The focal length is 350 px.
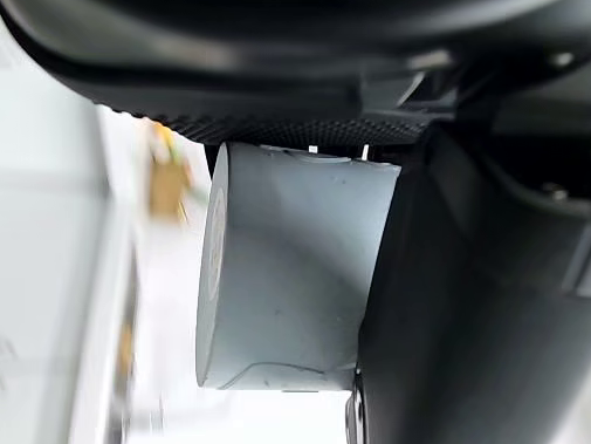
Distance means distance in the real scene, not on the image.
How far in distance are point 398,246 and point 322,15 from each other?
0.037 meters

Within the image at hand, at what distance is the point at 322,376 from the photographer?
89mm

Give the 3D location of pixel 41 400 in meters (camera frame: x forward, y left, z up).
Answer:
(0.557, 0.414, -0.290)

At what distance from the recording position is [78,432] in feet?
1.743

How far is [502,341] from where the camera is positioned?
0.152ft

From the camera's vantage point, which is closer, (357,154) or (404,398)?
(404,398)

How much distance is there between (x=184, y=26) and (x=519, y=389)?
6.6 cm

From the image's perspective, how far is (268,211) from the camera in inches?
3.43

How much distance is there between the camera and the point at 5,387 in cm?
55.0

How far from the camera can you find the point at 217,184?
4.07 inches

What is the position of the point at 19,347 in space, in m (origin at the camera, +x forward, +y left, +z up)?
(0.582, 0.467, -0.212)

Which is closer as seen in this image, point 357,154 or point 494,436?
point 494,436

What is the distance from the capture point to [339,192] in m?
0.092

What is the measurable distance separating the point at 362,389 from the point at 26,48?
90 millimetres

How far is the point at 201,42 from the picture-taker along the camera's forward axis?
1.84 inches

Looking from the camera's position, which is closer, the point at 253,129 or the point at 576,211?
the point at 576,211

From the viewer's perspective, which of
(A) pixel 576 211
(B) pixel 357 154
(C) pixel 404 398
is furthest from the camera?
(B) pixel 357 154

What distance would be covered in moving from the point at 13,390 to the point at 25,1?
72.3cm

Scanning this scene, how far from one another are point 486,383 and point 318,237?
0.158 ft

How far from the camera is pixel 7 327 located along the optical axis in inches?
23.18

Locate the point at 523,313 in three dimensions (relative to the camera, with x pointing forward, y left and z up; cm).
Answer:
(4.4, -2.9, -1.2)

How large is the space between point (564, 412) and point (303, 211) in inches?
2.45

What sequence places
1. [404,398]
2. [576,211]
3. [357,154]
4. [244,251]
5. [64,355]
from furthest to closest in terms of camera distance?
[64,355] → [357,154] → [244,251] → [404,398] → [576,211]
